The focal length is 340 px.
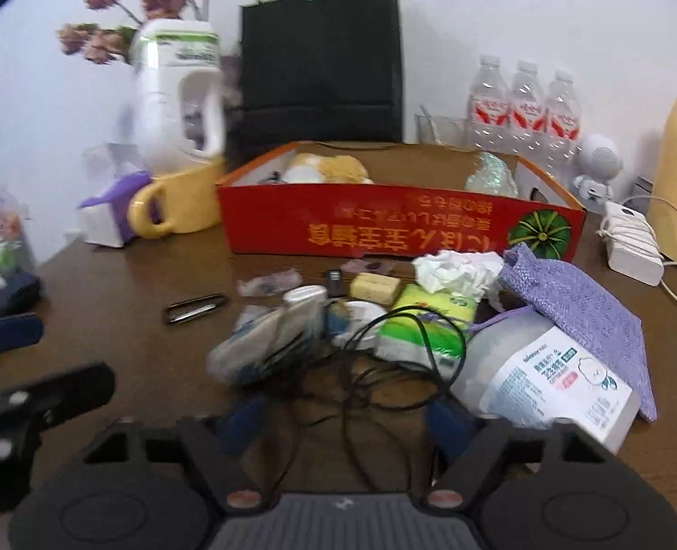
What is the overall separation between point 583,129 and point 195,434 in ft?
2.154

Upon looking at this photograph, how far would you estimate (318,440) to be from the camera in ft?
0.501

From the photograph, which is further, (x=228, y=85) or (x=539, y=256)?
(x=228, y=85)

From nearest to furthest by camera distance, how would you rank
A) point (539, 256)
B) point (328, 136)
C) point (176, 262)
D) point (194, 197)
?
point (539, 256)
point (176, 262)
point (194, 197)
point (328, 136)

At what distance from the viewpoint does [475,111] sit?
1.517 ft

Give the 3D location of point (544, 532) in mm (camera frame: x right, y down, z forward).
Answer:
(34, 41, 36)

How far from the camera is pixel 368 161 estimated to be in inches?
17.98

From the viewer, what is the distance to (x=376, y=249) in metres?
0.292

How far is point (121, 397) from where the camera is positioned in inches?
6.99

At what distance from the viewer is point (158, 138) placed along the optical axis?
324mm

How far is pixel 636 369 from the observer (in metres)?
0.148

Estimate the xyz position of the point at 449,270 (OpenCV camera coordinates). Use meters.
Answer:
(0.073, -0.004, 0.217)

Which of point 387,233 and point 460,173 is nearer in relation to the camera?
point 387,233

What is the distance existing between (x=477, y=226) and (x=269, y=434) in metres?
0.215

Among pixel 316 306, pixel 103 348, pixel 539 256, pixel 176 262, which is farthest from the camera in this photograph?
pixel 176 262

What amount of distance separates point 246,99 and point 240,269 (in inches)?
13.87

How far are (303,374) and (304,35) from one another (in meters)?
0.485

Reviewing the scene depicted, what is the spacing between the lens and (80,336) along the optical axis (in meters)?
0.232

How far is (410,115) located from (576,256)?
0.370m

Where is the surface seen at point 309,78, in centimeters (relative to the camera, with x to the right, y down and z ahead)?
(-4.5, -30.0, 45.8)

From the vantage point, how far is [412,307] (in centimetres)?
19.3

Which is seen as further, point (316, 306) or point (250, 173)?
point (250, 173)

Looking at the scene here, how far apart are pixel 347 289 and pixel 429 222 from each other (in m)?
0.085
